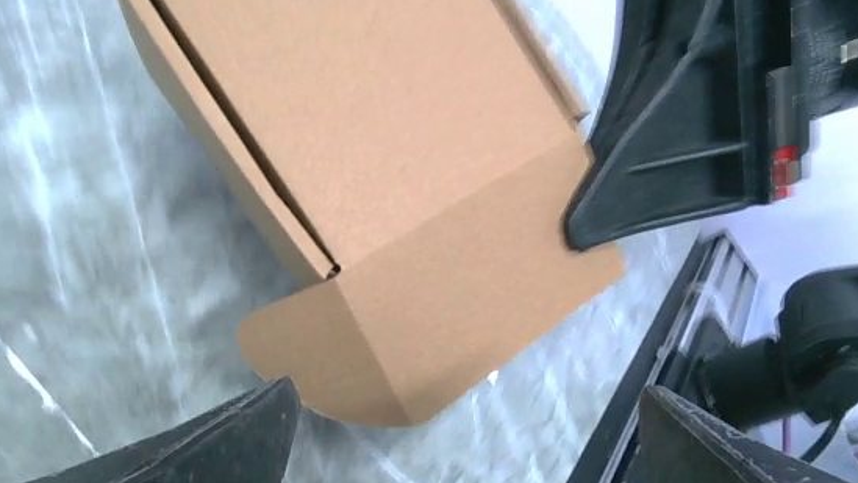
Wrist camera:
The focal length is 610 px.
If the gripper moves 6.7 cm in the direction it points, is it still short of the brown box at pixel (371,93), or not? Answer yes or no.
yes

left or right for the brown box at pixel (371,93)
left

